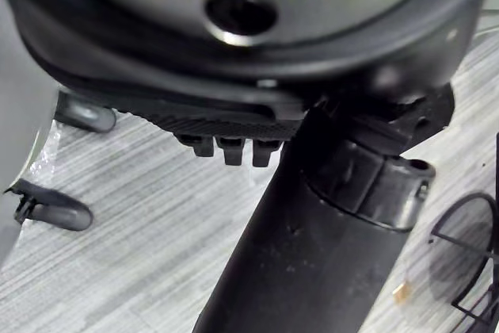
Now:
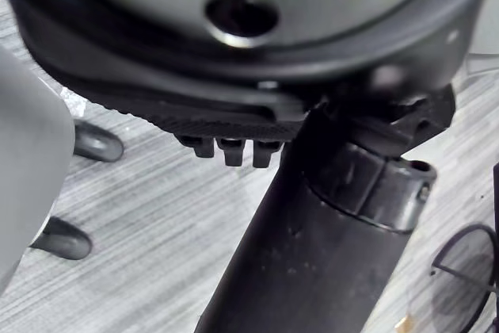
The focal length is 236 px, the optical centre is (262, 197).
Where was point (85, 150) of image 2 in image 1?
[76, 120]
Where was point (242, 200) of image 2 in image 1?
[239, 171]
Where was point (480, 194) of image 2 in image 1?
[482, 162]
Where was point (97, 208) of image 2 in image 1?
[95, 180]
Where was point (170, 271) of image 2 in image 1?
[172, 241]
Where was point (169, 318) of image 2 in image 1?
[173, 286]
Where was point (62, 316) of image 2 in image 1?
[69, 286]
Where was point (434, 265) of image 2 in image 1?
[433, 233]
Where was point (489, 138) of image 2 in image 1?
[494, 103]
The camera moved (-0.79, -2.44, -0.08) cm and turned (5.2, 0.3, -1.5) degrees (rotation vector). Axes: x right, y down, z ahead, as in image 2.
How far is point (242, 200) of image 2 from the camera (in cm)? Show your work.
Match in image 1: (239, 171)
Lens distortion: small
With the camera's turn undone = (239, 171) rotated by (-5.2, -0.3, 1.5) degrees = (238, 192)
Parallax in y = 192 − 200 = -8 px, too small to triangulate
Depth by eye ≈ 68.0 cm
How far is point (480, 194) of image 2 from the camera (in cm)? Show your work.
Match in image 1: (482, 162)
Lens distortion: small
With the camera's turn undone = (482, 162) rotated by (-5.2, -0.3, 1.5) degrees = (478, 189)
Parallax in y = 189 − 194 = -5 px, too small to triangulate
Depth by eye ≈ 118.7 cm
